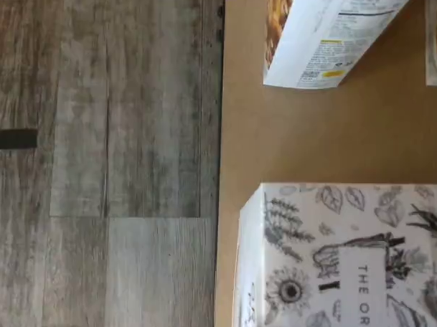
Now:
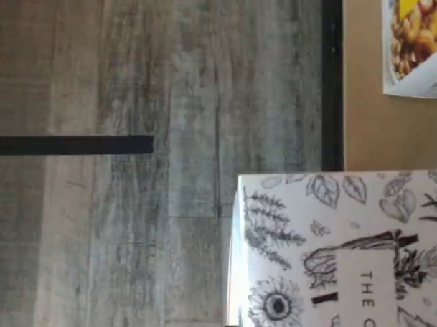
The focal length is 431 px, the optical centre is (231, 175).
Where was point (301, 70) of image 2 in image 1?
[200, 60]
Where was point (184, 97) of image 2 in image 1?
[72, 88]
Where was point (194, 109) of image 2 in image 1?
[82, 101]
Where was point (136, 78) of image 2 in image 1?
[22, 68]
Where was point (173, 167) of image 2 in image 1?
[57, 163]
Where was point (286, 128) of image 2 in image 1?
[182, 121]
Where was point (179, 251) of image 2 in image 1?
[61, 253]
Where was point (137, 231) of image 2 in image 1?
[16, 231]
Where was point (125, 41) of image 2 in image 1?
[12, 30]
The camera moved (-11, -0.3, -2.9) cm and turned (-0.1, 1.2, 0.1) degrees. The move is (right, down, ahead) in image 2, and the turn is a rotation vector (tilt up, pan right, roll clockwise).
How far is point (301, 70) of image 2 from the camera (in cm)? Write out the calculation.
Same point in image 1: (200, 60)
Lens distortion: small
Without the rotation = (200, 60) rotated by (0.1, -1.2, -0.1) degrees = (191, 59)
Parallax in x = 191 - 301 = -110 px
Pixels from centre = 191 - 231 = -40 px
Depth = (focal length * move right - pixels from centre * move ahead) / parallax = (431 * (-11) - (-40) * (-2.9)) / (-110) = (-4741 - 116) / (-110) = -4857 / (-110) = 44.2 cm
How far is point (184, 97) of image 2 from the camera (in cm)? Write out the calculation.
Same point in image 1: (72, 88)
Lens distortion: small
Without the rotation = (72, 88) rotated by (0.1, -1.2, -0.1) degrees = (61, 87)
Parallax in x = 61 - 184 = -123 px
Pixels from centre = 61 - 231 = -170 px
Depth = (focal length * move right - pixels from centre * move ahead) / parallax = (431 * (-11) - (-170) * (-2.9)) / (-123) = (-4741 - 493) / (-123) = -5234 / (-123) = 42.6 cm
